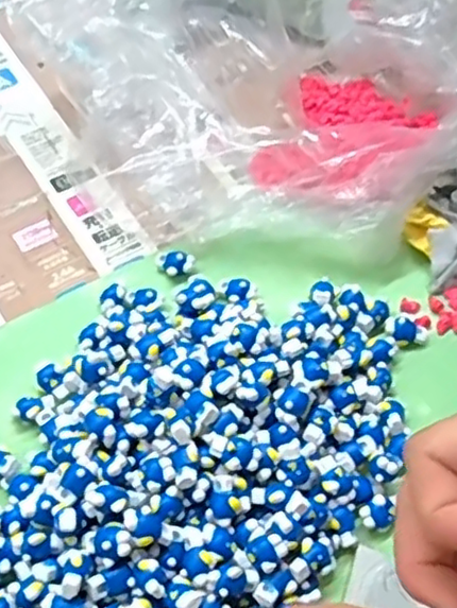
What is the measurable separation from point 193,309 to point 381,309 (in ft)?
0.33

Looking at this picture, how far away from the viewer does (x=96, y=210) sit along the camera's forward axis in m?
0.43

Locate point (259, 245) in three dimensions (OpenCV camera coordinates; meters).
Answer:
(0.018, -0.032, 0.412)

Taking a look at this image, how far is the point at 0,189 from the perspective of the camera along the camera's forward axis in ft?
1.45

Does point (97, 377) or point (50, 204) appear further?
point (50, 204)

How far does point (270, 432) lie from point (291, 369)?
0.03m

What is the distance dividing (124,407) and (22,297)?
0.11 meters

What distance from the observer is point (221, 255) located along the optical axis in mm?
411

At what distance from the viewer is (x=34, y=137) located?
0.47 metres

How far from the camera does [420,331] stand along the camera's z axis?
0.38 m

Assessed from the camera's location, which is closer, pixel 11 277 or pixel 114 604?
pixel 114 604

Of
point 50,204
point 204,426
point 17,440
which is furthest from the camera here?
point 50,204

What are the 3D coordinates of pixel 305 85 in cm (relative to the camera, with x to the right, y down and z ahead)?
(5.1, -14.2, 48.5)

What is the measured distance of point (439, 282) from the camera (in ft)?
1.29

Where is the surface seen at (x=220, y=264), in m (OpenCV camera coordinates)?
(-0.005, -0.021, 0.411)

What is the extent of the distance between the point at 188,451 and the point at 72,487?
53mm

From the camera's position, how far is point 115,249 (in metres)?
0.41

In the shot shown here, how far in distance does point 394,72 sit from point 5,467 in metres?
0.33

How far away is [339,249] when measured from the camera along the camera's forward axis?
0.40 meters

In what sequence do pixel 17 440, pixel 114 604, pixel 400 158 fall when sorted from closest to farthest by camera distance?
pixel 114 604
pixel 17 440
pixel 400 158

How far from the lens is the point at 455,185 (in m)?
0.41

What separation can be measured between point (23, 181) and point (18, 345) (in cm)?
11.9

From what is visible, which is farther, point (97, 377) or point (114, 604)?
point (97, 377)
